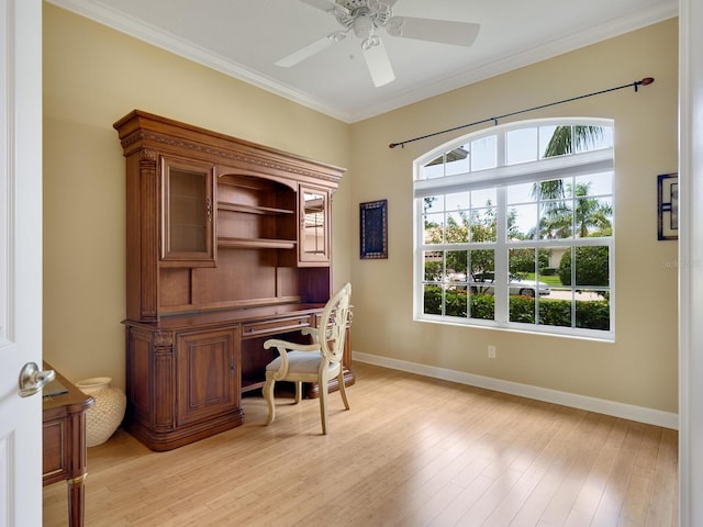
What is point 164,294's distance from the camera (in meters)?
3.08

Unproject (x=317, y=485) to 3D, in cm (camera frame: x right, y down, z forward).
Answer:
(-19, 125, 212)

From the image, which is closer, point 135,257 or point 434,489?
point 434,489

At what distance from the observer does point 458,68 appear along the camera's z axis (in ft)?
12.2

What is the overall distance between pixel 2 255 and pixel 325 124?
408 cm

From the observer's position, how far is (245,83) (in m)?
3.79

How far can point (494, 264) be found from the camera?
3.77 metres

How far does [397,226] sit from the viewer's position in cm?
445

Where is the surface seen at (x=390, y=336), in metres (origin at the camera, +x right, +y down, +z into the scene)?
(0.47, 0.87, 4.49)

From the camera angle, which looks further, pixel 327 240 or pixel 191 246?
pixel 327 240

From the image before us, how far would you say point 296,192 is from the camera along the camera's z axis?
369 centimetres

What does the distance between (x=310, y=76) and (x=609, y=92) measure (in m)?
2.69

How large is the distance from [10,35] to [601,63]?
149 inches

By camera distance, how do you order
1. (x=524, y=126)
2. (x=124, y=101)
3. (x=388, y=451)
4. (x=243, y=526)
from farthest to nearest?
(x=524, y=126)
(x=124, y=101)
(x=388, y=451)
(x=243, y=526)

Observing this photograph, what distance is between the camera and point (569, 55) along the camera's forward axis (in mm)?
3244

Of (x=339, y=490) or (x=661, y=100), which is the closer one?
(x=339, y=490)

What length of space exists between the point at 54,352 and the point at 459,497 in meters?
2.80

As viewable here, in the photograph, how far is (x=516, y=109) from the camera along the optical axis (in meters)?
3.53

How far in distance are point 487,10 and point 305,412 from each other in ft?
11.4

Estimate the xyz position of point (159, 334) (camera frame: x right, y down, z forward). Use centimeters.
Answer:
(-130, 48, 255)

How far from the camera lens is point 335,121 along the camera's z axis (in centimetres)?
476

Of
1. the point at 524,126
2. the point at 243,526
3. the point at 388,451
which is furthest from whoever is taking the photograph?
the point at 524,126

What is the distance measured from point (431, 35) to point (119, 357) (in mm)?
3208
